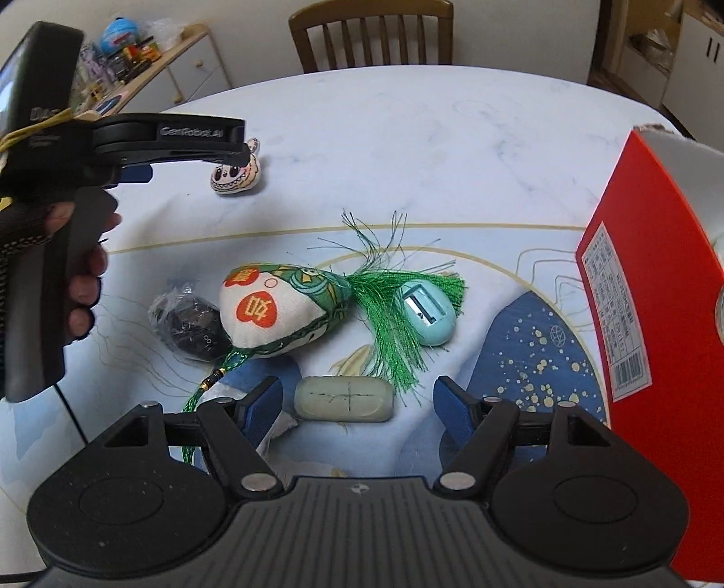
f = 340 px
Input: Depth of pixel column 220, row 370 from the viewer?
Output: About 0.156 metres.
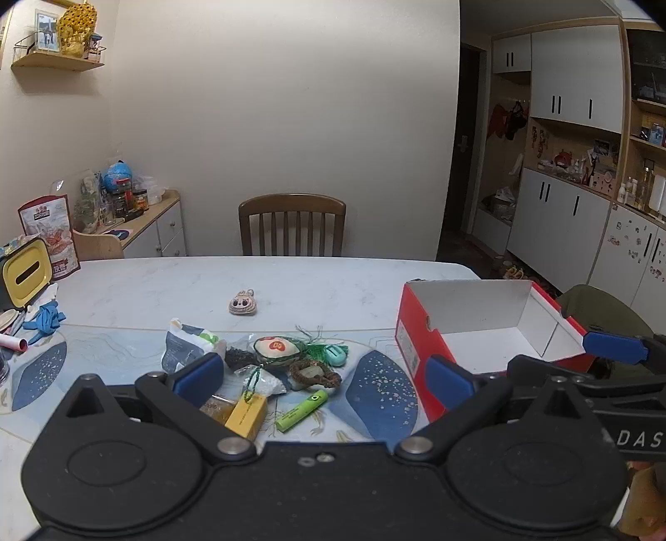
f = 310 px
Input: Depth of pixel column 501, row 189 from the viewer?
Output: About 2.632 metres.
